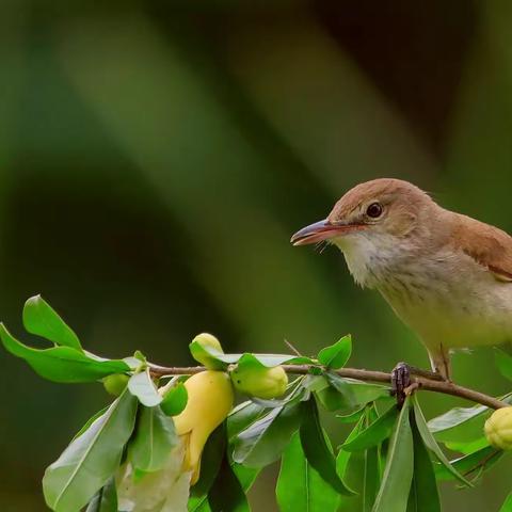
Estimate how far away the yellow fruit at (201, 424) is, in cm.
336.0
